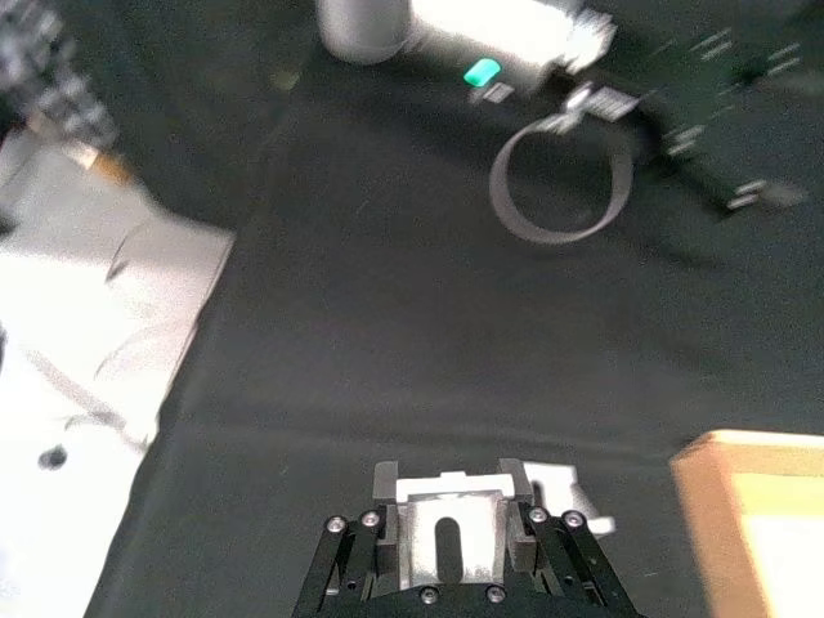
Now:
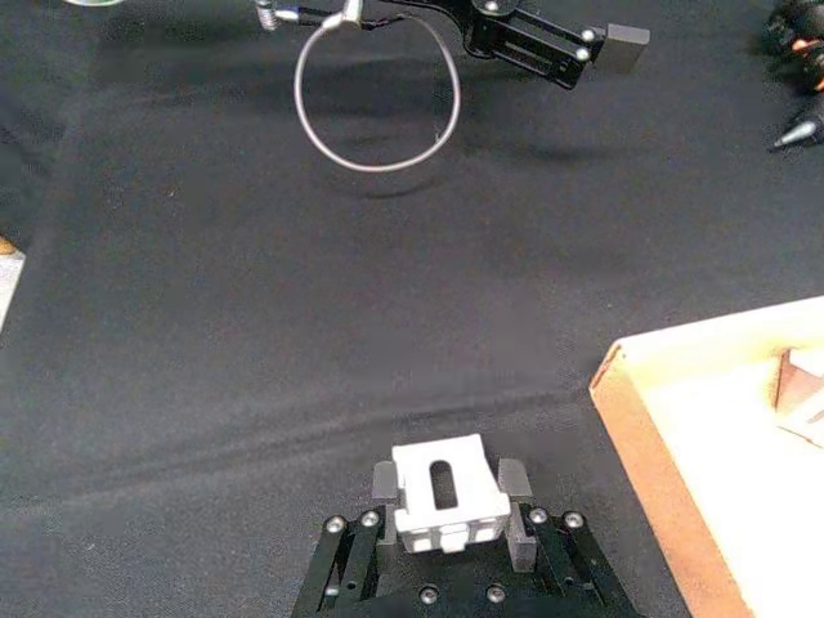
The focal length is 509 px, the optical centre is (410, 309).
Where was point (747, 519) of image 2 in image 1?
[784, 603]
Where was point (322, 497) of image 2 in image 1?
hidden
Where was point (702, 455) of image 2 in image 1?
[755, 540]
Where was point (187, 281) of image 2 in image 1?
[367, 281]
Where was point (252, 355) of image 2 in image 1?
[411, 356]
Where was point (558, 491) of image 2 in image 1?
[633, 532]
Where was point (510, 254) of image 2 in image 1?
[627, 332]
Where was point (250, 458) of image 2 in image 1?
[400, 435]
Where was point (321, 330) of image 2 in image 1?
[467, 351]
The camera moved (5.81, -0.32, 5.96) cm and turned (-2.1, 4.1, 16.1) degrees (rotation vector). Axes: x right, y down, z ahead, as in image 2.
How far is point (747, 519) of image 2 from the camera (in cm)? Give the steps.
Match in image 1: (784, 603)
Lens distortion: small
Corrected for the turn = (784, 603) rotated by (2.1, -4.1, -16.1) degrees = (784, 463)
Parallax in y = 463 - 519 = -56 px
Pixels from centre = 463 - 309 = 154 px
Depth = (focal length * move down - pixels from centre * move ahead) / parallax = (509 * (-0.32) - 154 * 5.96) / (-56) = (-162.88 - 917.84) / (-56) = -1080.72 / (-56) = 19.3 cm
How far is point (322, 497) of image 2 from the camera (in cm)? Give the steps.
Match in image 1: hidden, so can't triangulate
Depth by eye: about 19.5 cm
